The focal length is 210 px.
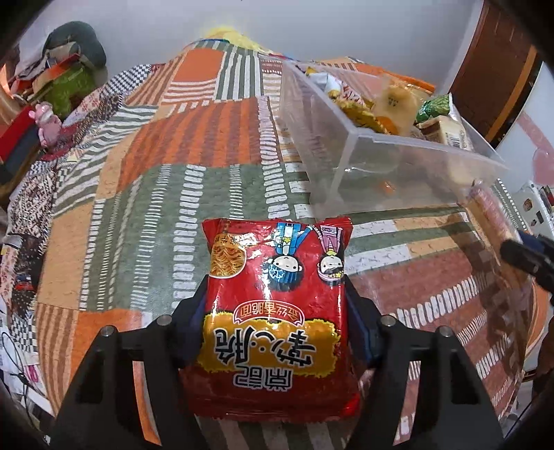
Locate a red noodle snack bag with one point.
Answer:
[277, 312]

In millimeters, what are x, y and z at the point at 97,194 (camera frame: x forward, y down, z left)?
(177, -34, 207)

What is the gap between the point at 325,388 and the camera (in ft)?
0.21

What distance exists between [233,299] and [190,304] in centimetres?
2.0

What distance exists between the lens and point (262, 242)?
0.10 m

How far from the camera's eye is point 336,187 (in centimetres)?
12.1

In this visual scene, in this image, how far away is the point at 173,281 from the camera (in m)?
0.12

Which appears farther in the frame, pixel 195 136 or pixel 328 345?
pixel 195 136

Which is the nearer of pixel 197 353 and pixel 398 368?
pixel 398 368

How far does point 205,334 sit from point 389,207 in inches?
6.12

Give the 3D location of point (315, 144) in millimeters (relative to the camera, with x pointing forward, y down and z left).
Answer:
(141, -56, -27)

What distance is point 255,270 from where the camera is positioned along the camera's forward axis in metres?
0.09

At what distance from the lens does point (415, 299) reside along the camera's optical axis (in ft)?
0.37

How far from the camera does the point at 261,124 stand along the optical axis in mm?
225

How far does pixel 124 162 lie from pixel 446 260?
0.33 metres

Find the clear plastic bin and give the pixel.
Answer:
(381, 163)

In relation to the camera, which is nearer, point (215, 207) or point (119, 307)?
point (119, 307)

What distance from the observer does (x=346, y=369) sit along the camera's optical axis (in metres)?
0.07

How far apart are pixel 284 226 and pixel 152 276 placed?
0.302 feet
